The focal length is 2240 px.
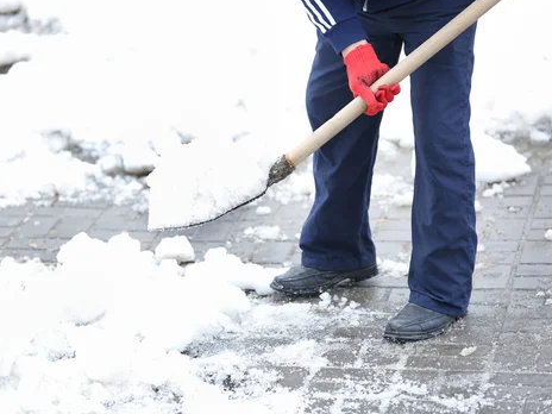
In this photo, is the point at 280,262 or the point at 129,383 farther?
the point at 280,262

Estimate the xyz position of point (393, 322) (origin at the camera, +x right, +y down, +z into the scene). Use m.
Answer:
(0.40, 0.39, 7.56)

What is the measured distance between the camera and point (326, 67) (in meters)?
7.82

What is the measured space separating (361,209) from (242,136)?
113 inches

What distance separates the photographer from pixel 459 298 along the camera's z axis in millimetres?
7653

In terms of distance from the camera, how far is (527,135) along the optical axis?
1052 cm

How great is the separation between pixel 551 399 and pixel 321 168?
74.4 inches

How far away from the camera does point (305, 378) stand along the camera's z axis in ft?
23.6

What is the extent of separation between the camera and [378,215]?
9537mm

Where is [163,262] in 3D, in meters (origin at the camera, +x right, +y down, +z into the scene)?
(-0.43, 0.21, 8.64)

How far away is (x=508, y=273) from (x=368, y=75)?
1.45m

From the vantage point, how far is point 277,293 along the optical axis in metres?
8.41

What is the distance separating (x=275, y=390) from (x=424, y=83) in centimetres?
115

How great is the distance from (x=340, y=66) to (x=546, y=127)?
3.02 metres

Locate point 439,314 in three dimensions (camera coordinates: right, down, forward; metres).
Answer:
(0.56, 0.37, 7.62)

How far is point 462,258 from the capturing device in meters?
7.66

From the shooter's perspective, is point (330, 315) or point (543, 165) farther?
point (543, 165)

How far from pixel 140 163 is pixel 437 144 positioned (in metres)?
3.35

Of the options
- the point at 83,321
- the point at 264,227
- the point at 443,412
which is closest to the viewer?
the point at 443,412

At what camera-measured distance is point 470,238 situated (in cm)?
767

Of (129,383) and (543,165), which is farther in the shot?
(543,165)

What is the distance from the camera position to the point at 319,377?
23.6ft

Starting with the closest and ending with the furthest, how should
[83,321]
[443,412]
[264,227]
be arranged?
[443,412] → [83,321] → [264,227]
